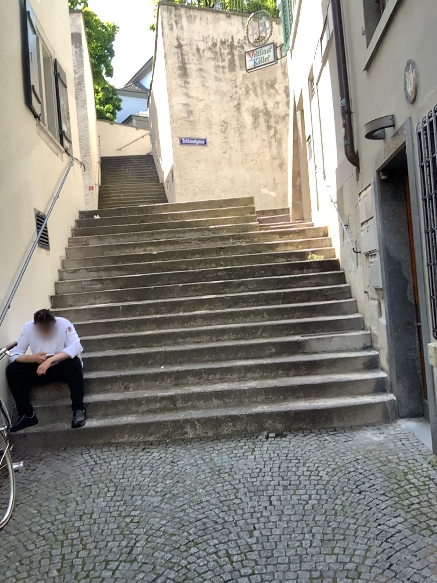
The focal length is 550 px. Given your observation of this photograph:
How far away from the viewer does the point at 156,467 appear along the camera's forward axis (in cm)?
406

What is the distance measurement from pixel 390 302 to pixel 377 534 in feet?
7.88

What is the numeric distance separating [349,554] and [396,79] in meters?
3.05

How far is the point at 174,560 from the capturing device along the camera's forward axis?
2.81 meters

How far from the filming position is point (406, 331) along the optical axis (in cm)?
473

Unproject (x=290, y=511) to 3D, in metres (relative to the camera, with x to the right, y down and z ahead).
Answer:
(0.42, 1.29, 3.23)

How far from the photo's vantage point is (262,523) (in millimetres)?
3107

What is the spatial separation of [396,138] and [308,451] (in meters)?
2.37

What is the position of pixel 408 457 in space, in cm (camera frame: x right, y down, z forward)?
(132, 115, 382)

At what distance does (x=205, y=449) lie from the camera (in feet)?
14.3

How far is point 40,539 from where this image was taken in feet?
10.2

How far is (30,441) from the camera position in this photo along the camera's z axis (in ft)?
15.4

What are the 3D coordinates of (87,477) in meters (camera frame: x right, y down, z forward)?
(-0.95, 1.35, 3.94)

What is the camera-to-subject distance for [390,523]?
2.96 meters

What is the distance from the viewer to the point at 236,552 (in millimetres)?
2840

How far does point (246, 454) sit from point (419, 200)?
2225mm
